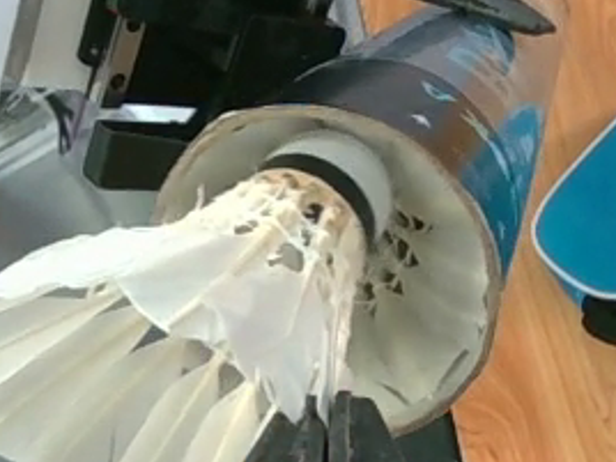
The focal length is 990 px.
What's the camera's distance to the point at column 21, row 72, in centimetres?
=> 29.9
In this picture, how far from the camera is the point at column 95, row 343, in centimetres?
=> 14.8
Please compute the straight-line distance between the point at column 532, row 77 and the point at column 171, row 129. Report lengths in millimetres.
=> 117
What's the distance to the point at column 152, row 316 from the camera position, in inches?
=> 5.4
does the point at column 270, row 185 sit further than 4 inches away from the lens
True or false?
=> True
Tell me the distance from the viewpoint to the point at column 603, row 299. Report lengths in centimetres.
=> 50.6
